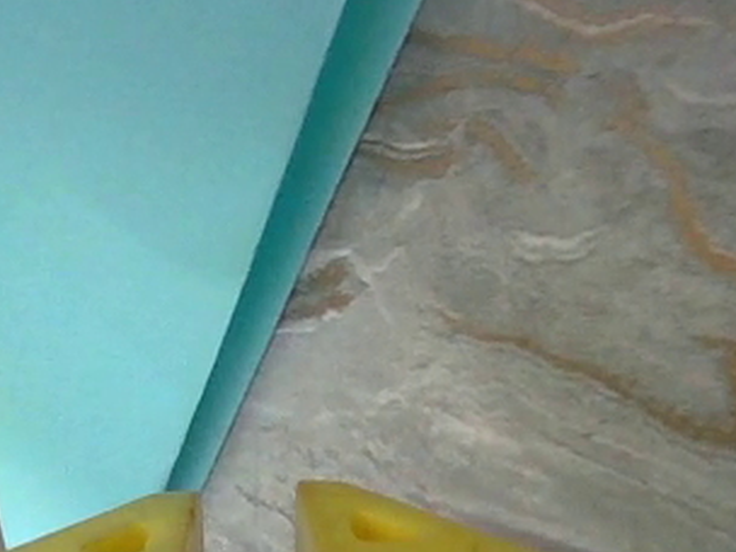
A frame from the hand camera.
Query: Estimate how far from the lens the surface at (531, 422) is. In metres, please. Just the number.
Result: 0.104
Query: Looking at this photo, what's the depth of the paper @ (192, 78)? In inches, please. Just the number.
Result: 4.5
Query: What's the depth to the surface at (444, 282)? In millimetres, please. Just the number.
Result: 106
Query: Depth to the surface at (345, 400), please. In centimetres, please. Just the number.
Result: 11.9
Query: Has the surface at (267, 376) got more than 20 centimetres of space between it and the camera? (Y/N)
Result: N
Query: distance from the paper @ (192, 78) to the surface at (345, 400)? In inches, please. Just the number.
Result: 1.7
